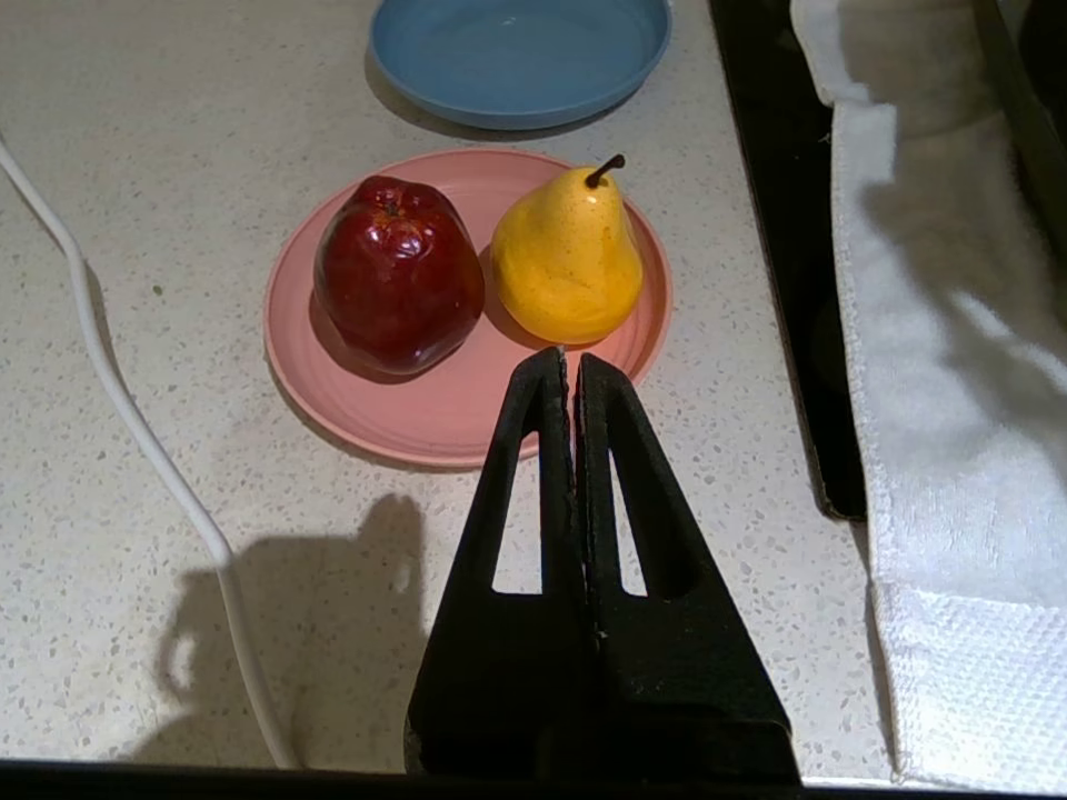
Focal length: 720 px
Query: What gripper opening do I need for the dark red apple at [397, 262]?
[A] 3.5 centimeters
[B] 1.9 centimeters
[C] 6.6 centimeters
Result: [C] 6.6 centimeters
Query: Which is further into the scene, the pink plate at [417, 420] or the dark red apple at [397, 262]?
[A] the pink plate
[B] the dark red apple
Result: [A] the pink plate
